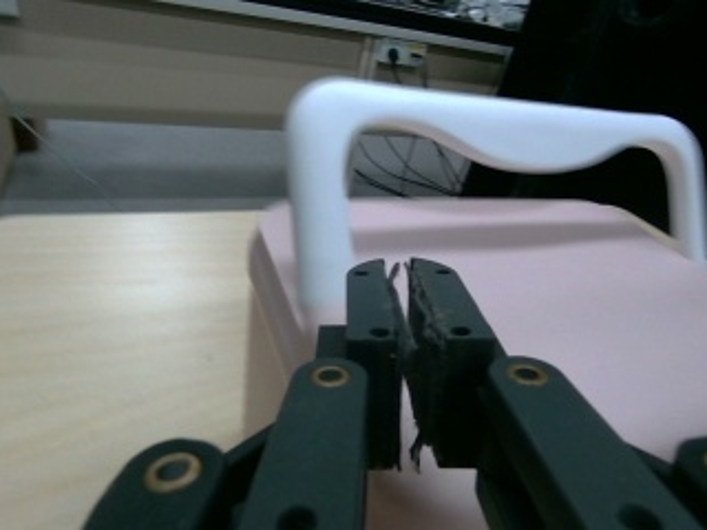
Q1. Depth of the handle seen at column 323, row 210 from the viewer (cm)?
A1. 15.6 centimeters

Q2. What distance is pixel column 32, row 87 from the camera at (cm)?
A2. 131.6 centimeters

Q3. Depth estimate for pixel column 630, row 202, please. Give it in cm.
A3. 125.9 centimeters

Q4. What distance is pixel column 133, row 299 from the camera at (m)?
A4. 0.362 meters

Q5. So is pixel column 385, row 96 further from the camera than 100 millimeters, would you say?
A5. Yes

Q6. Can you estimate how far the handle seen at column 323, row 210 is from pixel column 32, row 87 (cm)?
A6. 152.5 centimeters

